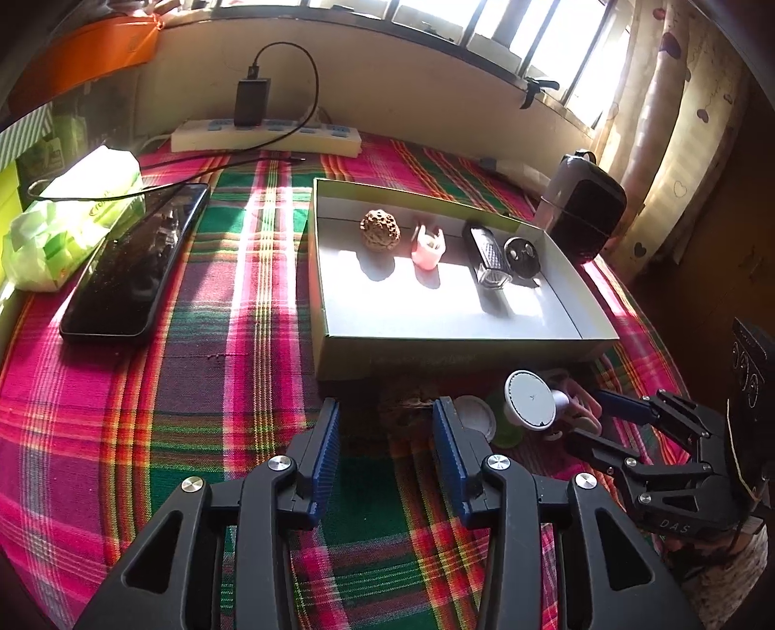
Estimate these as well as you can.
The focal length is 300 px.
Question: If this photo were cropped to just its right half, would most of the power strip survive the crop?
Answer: no

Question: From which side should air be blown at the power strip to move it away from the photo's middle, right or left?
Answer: right

